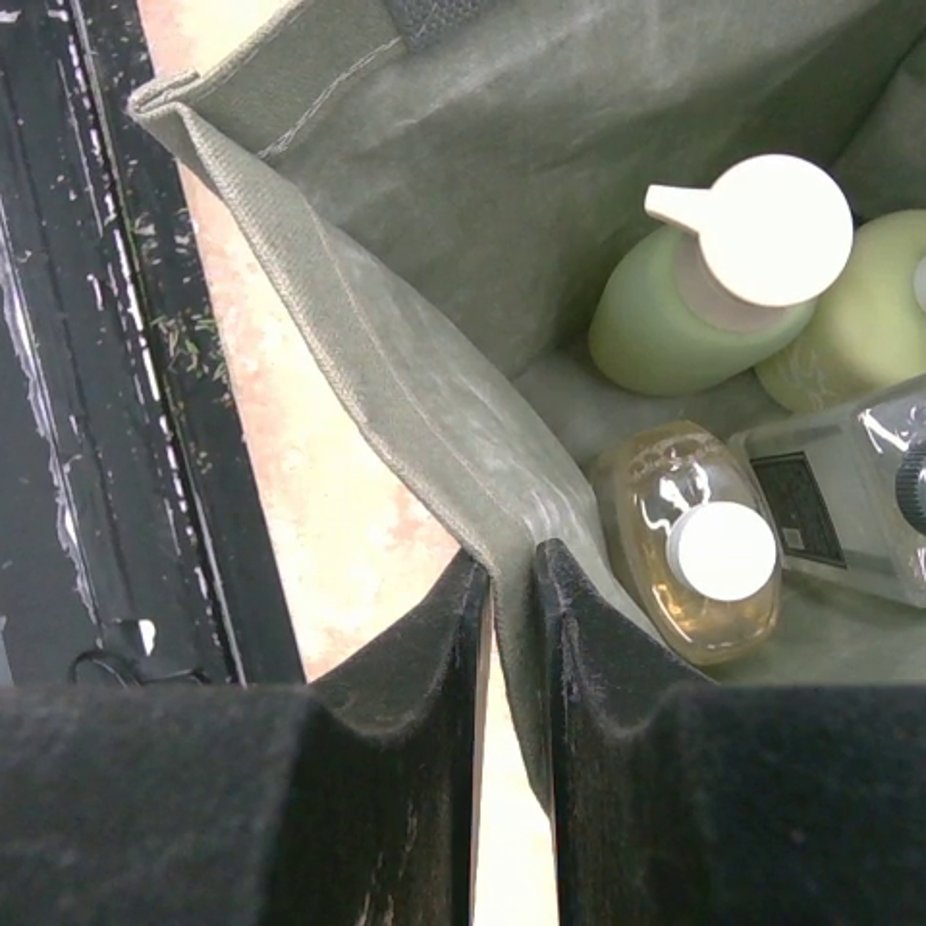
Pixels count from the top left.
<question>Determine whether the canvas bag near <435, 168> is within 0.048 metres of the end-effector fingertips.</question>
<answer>nope</answer>
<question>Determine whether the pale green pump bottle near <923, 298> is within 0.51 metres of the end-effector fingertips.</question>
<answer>yep</answer>
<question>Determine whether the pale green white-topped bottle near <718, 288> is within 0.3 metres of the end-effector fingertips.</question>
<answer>yep</answer>
